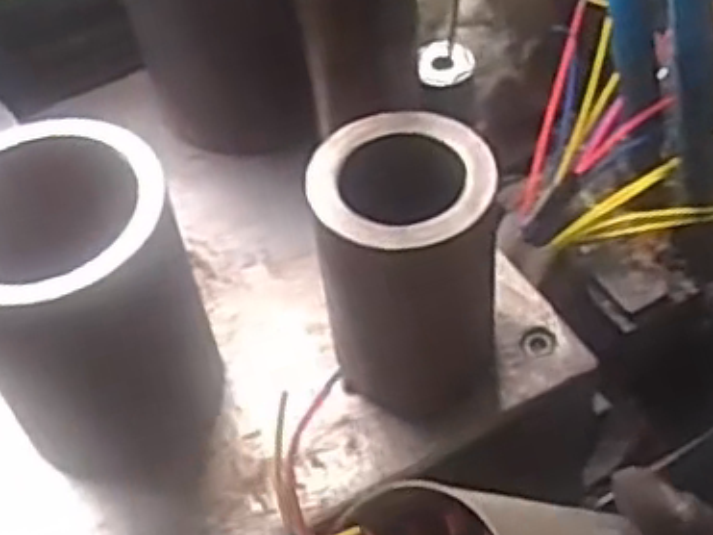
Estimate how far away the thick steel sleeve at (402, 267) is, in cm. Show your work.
Edge pixels: (388, 112), (447, 420)
Physical size ≈ 16.0 cm
Size in the image = √((447 − 388)² + (420 − 112)²) = 314 px
Focal length ≈ 1100 px
Depth = focal length × physical size / size in the image = 1100 × 16.0 / 314 = 56.1 cm
